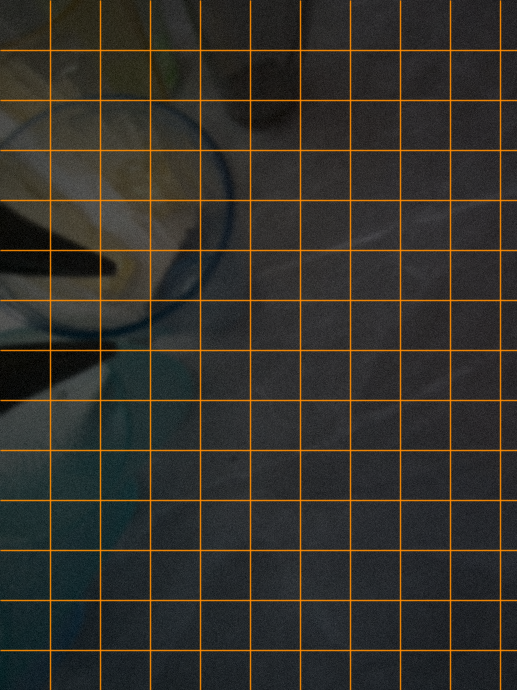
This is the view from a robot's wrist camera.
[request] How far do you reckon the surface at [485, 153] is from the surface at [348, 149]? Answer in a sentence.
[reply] The distance of the surface at [485, 153] from the surface at [348, 149] is about 0.102 m.
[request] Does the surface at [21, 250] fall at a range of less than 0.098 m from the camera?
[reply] yep
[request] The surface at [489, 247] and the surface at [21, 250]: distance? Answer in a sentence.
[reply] The surface at [489, 247] and the surface at [21, 250] sit about 0.268 m from each other.
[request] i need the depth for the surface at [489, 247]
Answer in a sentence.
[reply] Relative to the camera, the surface at [489, 247] sits at a depth of 0.212 m.
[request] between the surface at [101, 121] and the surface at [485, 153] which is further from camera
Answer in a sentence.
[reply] For the surface at [101, 121] versus the surface at [485, 153], the deeper object is the surface at [485, 153].
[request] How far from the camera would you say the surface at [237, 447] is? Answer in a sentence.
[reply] From the lens, the surface at [237, 447] is about 0.225 m away.
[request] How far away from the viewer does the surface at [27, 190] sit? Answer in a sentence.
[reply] The camera sees the surface at [27, 190] at a depth of 0.105 m.
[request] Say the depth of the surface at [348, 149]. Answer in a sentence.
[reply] The camera's distance to the surface at [348, 149] comes out to 0.223 m.
